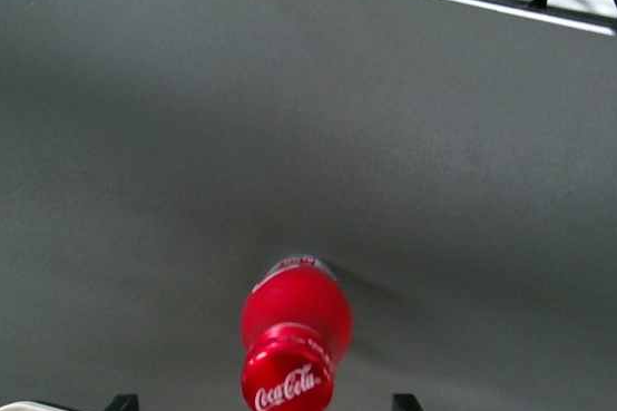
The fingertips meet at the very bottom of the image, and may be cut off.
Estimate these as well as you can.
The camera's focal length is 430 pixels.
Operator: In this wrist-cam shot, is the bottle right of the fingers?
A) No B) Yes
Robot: B)
